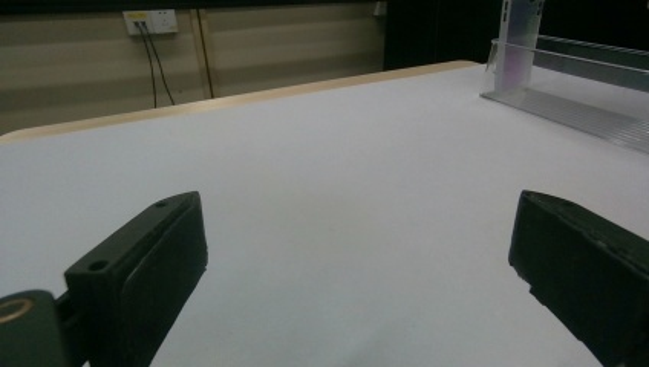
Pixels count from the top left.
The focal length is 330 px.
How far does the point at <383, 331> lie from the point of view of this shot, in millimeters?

167 millimeters.

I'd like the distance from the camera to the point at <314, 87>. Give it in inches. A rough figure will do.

Roughly 21 inches.

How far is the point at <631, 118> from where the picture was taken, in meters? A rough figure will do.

It's roughly 0.33 meters from the lens.

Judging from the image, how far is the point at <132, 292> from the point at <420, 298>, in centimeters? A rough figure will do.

16 centimeters

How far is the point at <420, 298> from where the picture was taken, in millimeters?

Maybe 183 millimeters.

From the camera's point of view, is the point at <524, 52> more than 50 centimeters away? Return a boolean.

false

